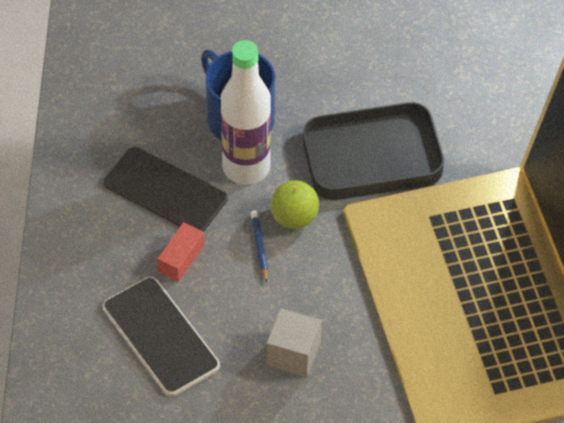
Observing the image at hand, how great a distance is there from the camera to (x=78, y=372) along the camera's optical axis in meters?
2.680

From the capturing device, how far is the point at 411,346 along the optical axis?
2690 millimetres

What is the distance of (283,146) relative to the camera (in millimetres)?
2872

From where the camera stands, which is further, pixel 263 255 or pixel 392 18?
pixel 392 18

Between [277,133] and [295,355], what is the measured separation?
1.177 ft

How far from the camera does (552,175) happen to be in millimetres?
2747

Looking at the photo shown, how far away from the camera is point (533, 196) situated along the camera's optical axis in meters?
2.811

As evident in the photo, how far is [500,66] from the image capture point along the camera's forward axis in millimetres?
2949

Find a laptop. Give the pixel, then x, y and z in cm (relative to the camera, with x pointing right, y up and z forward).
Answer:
(475, 285), at (23.5, -8.9, 274.0)

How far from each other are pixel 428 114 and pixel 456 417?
1.435 feet

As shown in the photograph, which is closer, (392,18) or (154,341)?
(154,341)

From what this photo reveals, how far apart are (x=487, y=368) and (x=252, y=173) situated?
394 mm

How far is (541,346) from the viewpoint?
2.691 m

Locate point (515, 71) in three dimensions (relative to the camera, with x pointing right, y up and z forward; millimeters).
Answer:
(304, 182, 2944)

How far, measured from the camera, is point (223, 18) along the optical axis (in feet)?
9.817

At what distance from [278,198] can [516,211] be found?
0.980 ft

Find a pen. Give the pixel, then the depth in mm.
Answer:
(259, 243), 2777 mm

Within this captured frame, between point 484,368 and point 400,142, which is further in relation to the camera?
point 400,142

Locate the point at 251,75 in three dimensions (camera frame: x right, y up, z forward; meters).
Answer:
(-0.036, 0.162, 2.684)
